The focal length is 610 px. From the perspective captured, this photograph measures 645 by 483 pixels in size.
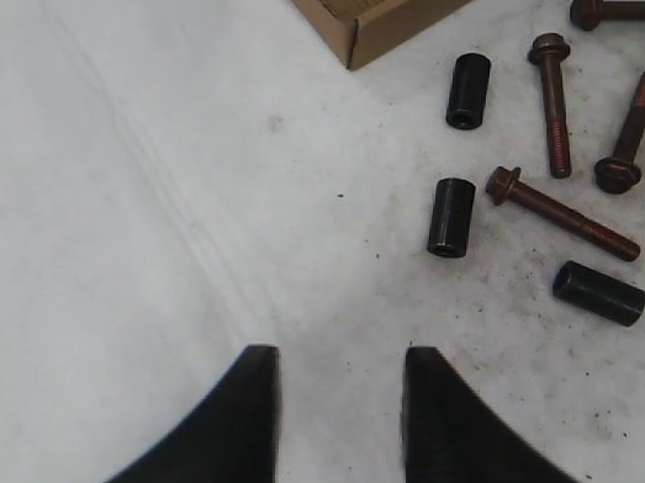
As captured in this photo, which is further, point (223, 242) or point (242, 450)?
point (223, 242)

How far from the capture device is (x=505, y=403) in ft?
0.840

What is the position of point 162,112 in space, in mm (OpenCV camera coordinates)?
(-77, -62, 293)

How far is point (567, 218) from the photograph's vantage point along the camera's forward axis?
27.4 cm

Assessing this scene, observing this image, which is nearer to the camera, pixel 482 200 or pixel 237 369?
pixel 237 369

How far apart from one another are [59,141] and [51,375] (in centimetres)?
10.7

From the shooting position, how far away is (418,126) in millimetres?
294

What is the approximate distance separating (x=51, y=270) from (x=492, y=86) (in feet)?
0.736

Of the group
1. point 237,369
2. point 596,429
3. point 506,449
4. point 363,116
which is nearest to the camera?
point 506,449

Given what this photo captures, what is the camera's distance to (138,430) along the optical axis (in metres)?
0.250

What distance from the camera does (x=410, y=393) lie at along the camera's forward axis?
109 millimetres

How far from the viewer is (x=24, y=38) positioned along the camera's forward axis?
30.3 cm

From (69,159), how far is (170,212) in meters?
0.055

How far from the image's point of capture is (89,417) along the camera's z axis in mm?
252

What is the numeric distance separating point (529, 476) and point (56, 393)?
0.226 meters

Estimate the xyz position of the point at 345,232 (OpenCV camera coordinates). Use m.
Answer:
(0.011, -0.004, 0.277)

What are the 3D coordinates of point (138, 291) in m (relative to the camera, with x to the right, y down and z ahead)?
(-0.080, 0.022, 0.267)

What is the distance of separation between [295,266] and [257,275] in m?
0.017

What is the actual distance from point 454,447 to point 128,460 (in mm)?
199

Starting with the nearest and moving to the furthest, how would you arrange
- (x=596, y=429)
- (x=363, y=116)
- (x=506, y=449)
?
(x=506, y=449)
(x=596, y=429)
(x=363, y=116)

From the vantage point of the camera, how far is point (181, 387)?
0.256 metres

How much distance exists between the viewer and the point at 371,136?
29.2 centimetres
